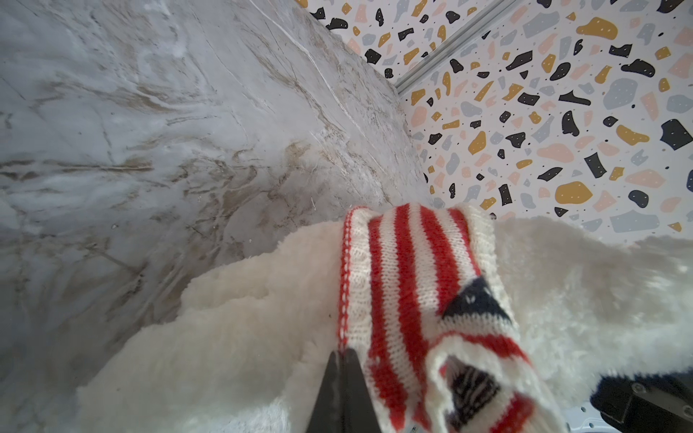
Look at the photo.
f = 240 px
What's the z-distance of the point at (x=205, y=246) from the camera? No need to be exact. -> 217 mm.
Need to know the nearer one: the point at (x=271, y=143) or the point at (x=478, y=73). -> The point at (x=271, y=143).
What's the depth to the point at (x=410, y=365)? No need to be exact. -> 87 mm.
What is the distance between the camera and the point at (x=144, y=249)? No need to be exact. -> 185 mm.
What depth would a depth sensor at the camera report for the point at (x=220, y=195)? No need to be exact. -> 242 mm.
Camera distance of the point at (x=261, y=220)? No need to be exact. -> 268 mm.
What's the distance between the point at (x=271, y=143) and the point at (x=220, y=195)? No need to be exact. -> 103 mm.
